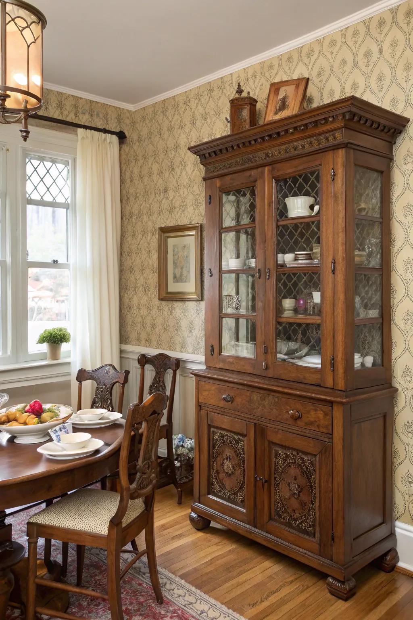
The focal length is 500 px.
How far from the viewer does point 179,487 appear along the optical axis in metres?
3.45

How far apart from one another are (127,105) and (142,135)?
31 centimetres

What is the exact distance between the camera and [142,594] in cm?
235

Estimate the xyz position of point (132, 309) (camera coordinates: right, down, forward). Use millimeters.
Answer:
(-644, -5, 4316)

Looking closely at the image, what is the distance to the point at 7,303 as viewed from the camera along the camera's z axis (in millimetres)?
3730

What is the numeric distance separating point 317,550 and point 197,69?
3094 mm

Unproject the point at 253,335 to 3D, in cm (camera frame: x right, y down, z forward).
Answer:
(26, 14, 279)

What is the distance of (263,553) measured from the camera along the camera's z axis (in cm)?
275

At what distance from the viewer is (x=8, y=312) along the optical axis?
12.2 feet

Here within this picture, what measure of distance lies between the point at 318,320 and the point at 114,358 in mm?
2199

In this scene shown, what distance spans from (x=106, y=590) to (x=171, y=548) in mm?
470

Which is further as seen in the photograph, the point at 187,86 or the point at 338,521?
the point at 187,86

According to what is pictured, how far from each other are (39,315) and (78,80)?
181 centimetres

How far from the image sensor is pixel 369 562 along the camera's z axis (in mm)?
2461

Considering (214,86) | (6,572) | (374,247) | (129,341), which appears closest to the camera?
(6,572)

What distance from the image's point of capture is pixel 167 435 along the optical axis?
347 cm

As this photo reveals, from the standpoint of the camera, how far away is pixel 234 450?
9.33ft

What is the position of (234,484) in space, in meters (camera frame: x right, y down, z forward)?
(0.16, 1.00, 2.84)

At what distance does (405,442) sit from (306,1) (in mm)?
2369

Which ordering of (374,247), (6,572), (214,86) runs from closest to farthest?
(6,572) < (374,247) < (214,86)

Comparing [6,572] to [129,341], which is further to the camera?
[129,341]

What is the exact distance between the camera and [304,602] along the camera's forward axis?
2309 mm

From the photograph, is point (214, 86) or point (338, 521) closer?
point (338, 521)
